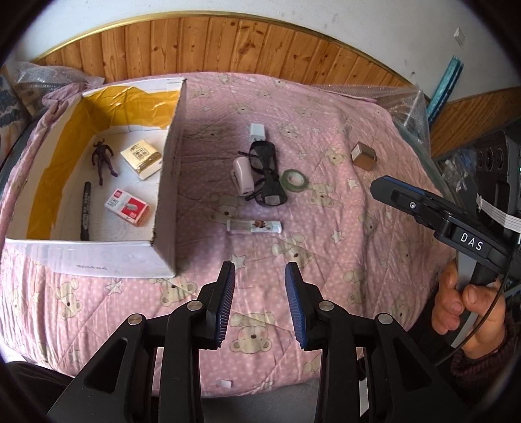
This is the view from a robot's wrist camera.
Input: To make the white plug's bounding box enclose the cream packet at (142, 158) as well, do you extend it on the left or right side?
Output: left
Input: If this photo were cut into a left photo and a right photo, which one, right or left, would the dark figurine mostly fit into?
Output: left
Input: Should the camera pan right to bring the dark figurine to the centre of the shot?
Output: no
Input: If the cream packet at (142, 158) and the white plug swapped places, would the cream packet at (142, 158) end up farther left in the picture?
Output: no
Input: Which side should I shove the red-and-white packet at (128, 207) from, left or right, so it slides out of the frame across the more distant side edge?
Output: left
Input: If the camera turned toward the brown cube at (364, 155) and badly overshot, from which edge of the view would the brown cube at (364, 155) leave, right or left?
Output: left
